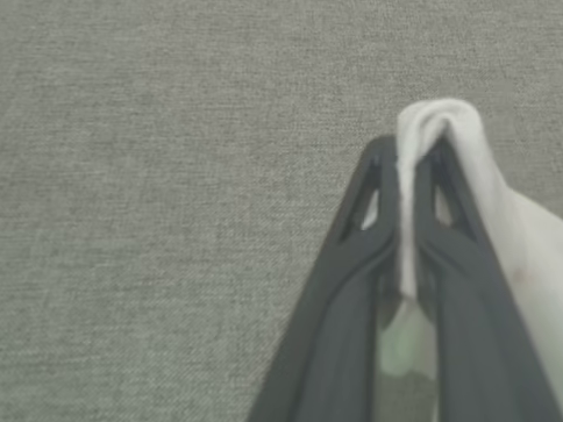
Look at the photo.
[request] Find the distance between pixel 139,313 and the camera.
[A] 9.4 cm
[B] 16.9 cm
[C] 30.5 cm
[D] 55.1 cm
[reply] [B]
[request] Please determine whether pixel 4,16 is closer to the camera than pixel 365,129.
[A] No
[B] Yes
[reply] [A]
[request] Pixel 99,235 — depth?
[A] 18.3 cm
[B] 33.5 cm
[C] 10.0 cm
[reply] [A]
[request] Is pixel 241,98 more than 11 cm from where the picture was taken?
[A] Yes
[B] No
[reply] [A]
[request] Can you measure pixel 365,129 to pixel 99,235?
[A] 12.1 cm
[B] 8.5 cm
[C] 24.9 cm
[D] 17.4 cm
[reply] [B]
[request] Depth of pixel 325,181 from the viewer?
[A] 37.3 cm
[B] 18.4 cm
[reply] [B]
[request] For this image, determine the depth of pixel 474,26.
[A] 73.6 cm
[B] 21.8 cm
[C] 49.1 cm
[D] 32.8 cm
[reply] [B]
